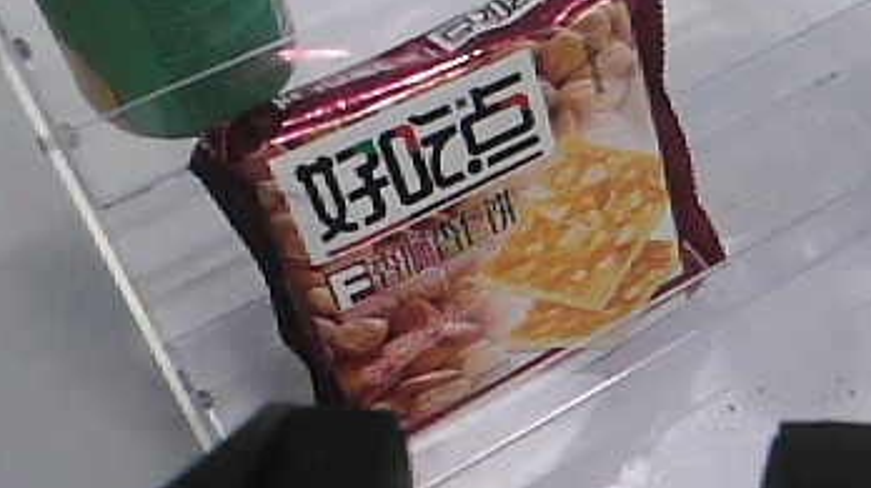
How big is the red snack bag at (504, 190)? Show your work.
Physical size ≈ 13.7 cm
Edges: (272, 298), (672, 114)
Size in the image = √((672 - 272)² + (298 - 114)²) = 440 px
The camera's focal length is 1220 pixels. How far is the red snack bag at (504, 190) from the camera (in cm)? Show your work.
Distance from the camera = focal length · physical size / size in the image = 1220 · 13.7 / 440 = 38.0 cm
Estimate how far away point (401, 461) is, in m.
0.109
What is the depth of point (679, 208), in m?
0.413
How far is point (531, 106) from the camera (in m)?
0.357
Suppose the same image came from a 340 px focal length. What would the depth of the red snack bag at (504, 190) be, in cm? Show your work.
Distance from the camera = focal length · physical size / size in the image = 340 · 13.7 / 440 = 10.6 cm
